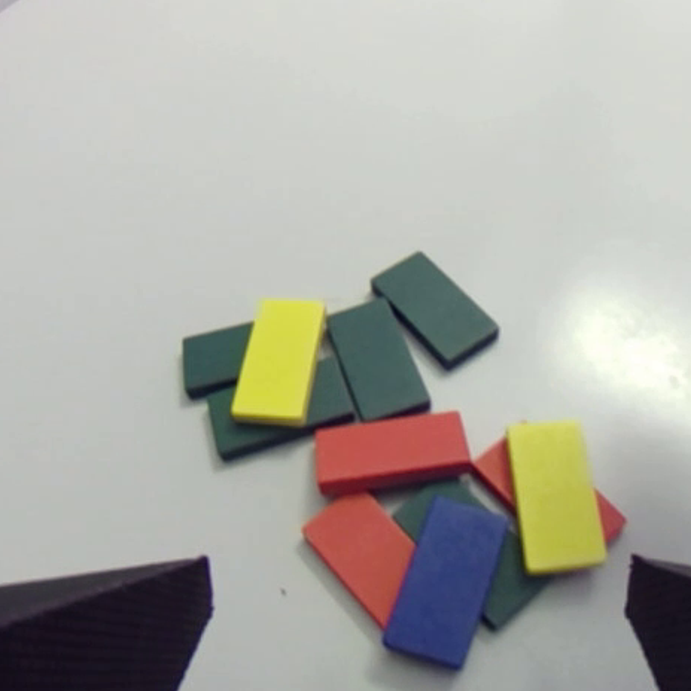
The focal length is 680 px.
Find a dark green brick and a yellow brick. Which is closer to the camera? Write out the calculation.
Dark green brick: pixel (241, 440), depth ~ 19.5 cm
Yellow brick: pixel (559, 521), depth ~ 17.2 cm
Depths: 17.2 < 19.5
Answer: yellow brick
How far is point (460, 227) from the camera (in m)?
0.239
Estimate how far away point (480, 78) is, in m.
0.287
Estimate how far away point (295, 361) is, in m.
0.199
